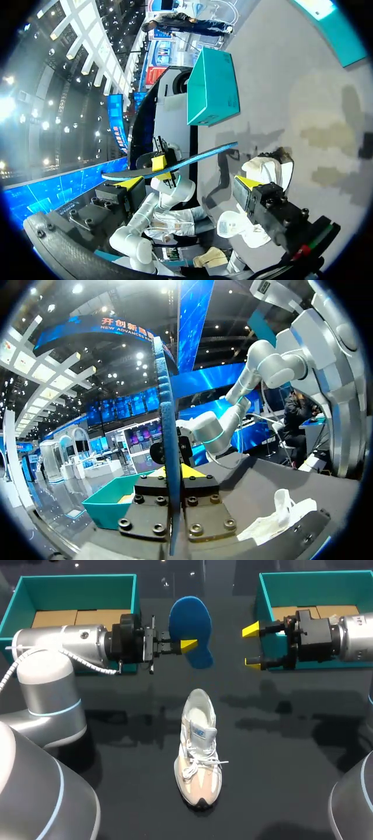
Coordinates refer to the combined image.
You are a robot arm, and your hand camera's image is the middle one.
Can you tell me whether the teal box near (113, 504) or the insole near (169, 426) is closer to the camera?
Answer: insole
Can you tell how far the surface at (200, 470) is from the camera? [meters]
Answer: 0.83
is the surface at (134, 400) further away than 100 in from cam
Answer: Yes
